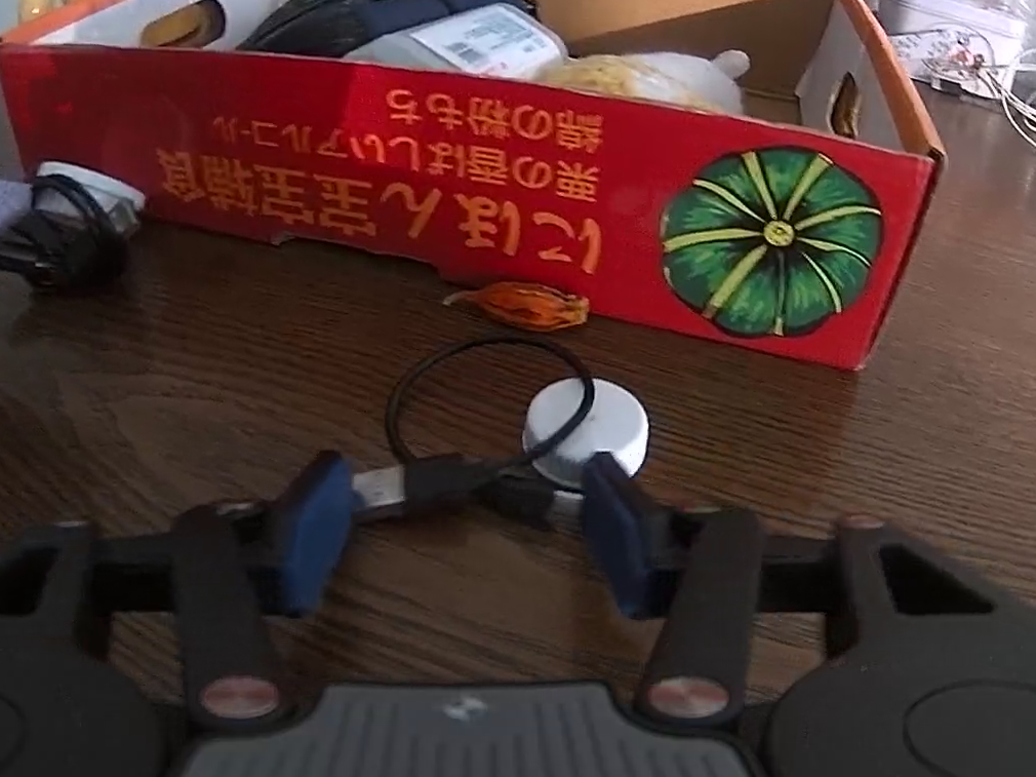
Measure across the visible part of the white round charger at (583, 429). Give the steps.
Real size: about 3.1 cm
Edge pixels: (522, 446), (646, 413)
Size in pixels = sqrt((646 - 522)^2 + (446 - 413)^2) = 128 px
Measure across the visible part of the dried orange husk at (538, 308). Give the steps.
Real size: about 4.0 cm
Edge pixels: (454, 292), (587, 318)
Size in pixels = sqrt((587 - 454)^2 + (318 - 292)^2) = 136 px
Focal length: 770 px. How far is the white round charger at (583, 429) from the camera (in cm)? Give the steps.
Depth = focal length * real size / size in pixels = 770 * 3.1 / 128 = 18.6 cm
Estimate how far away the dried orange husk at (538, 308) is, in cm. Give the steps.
Depth = focal length * real size / size in pixels = 770 * 4.0 / 136 = 22.6 cm
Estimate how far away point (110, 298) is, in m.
0.232
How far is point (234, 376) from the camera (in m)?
0.204
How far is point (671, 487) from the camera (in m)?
0.173
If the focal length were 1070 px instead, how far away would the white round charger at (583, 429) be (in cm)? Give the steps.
Depth = focal length * real size / size in pixels = 1070 * 3.1 / 128 = 25.9 cm
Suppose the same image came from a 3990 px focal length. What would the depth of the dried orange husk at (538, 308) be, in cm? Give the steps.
Depth = focal length * real size / size in pixels = 3990 * 4.0 / 136 = 117.4 cm
